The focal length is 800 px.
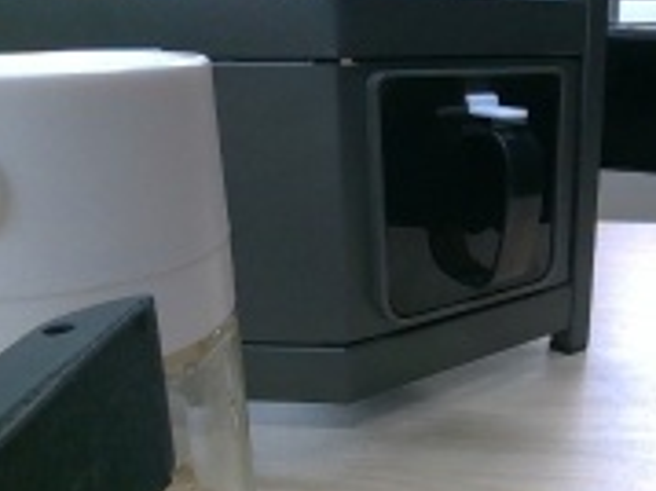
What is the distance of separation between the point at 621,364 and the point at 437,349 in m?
0.093

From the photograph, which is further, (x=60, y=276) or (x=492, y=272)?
(x=492, y=272)

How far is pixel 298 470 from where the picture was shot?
0.256 metres

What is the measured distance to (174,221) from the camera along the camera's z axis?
0.458ft

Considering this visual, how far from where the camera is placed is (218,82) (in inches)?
9.99

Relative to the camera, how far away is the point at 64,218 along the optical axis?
0.430ft

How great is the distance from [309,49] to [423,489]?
13.7 cm

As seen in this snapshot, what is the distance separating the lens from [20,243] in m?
0.131

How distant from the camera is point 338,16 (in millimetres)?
239

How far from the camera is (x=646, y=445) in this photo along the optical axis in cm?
25.2

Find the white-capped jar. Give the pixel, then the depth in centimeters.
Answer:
(45,287), 13.3 centimeters

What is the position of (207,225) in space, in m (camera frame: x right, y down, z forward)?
(-0.020, -0.003, 0.147)

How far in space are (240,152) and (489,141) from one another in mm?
79

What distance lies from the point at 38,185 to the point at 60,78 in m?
0.016

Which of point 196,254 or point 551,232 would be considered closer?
point 196,254

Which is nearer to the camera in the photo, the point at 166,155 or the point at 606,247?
the point at 166,155

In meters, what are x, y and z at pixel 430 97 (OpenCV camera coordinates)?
(0.034, -0.048, 0.257)

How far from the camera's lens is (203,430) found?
15.1 centimetres
